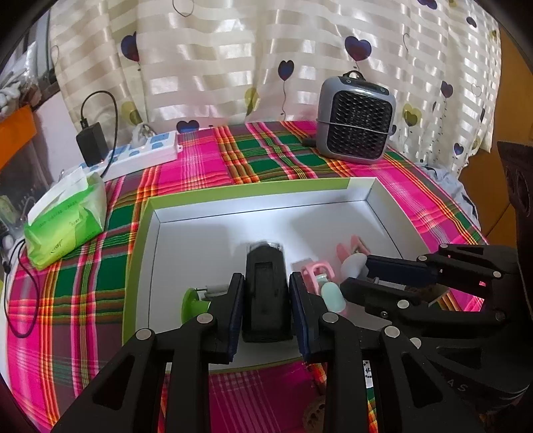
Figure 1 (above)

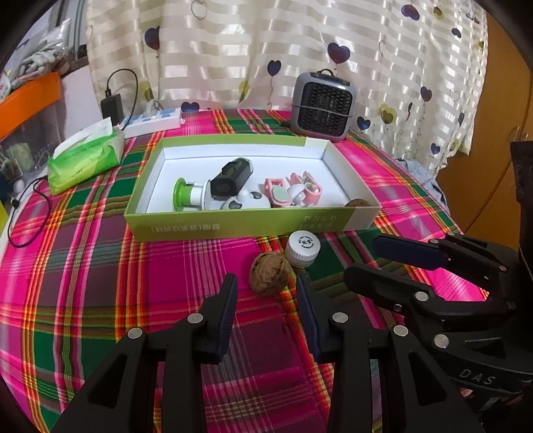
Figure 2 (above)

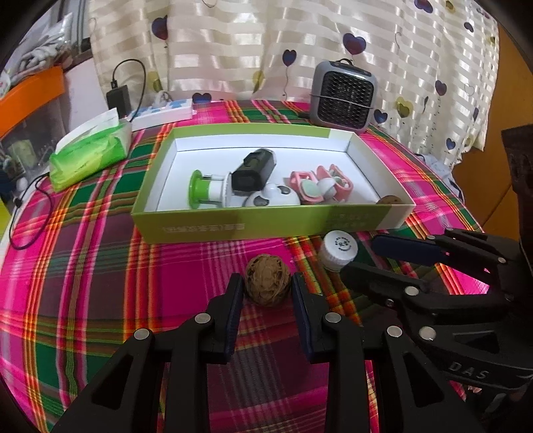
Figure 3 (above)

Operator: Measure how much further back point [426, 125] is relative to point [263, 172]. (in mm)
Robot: 400
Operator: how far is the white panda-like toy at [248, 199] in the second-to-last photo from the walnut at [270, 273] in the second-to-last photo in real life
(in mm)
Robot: 77
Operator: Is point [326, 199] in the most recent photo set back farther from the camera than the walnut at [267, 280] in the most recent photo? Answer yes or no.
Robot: Yes
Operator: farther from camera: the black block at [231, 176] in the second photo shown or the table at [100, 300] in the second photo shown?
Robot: black block
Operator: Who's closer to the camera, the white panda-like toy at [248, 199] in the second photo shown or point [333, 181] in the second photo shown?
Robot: white panda-like toy at [248, 199] in the second photo shown
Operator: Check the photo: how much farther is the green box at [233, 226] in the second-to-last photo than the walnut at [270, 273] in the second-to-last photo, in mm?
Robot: 35
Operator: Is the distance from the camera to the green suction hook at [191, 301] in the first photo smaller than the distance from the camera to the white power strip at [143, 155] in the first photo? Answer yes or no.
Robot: Yes
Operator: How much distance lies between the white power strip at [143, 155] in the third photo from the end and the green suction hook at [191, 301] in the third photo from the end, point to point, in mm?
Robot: 255
